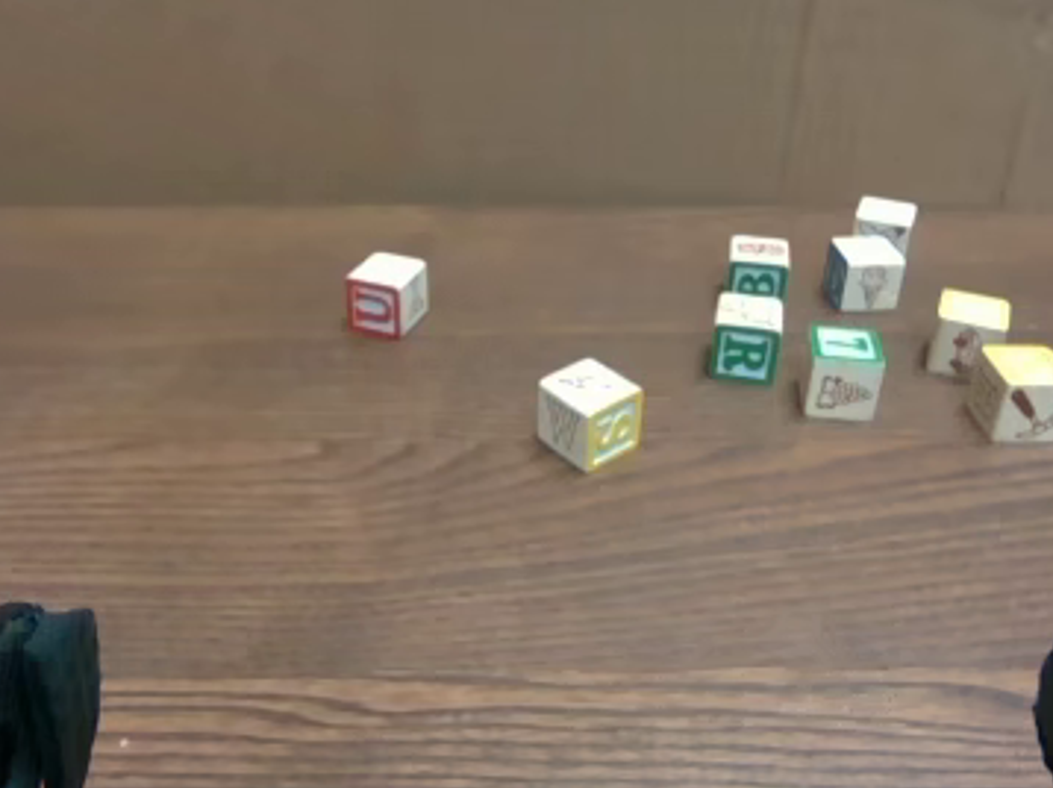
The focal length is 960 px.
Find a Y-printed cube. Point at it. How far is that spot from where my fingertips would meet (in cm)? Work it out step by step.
Where the fingertips would meet: at (524, 661), depth ≈ 9.5 cm
Y-printed cube: at (592, 407), depth ≈ 37.6 cm
Ahead = object depth − fingertip depth = 37.6 − 9.5 = 28.1 cm
Right of the fingertips ≈ 2.4 cm
Down from the fingertips ≈ -0.1 cm
Distance = √(ahead² + right² + down²) = √(28.1² + 2.4² + (-0.1)²) = 28.2 cm
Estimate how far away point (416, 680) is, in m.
0.297
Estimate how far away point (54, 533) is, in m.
0.352
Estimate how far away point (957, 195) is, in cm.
63.1
